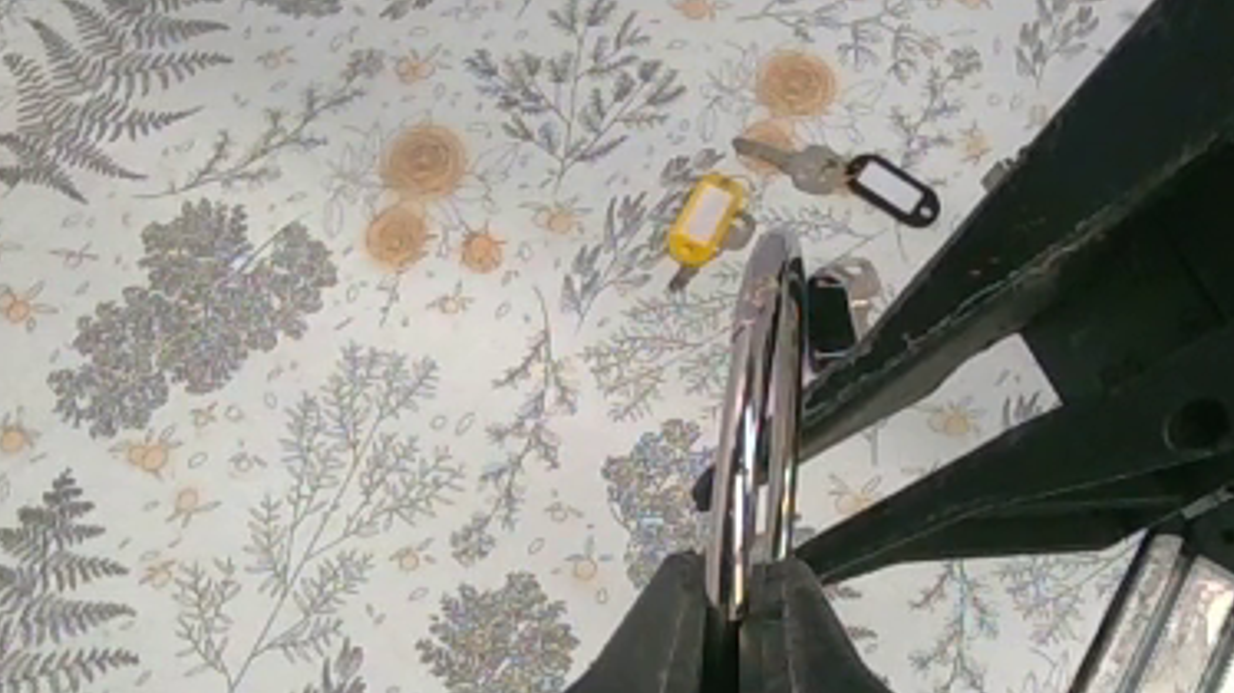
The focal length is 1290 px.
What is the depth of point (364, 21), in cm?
62.2
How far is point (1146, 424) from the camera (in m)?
0.192
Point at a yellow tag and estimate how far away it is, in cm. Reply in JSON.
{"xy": [717, 199], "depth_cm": 59.4}
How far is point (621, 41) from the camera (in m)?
0.629
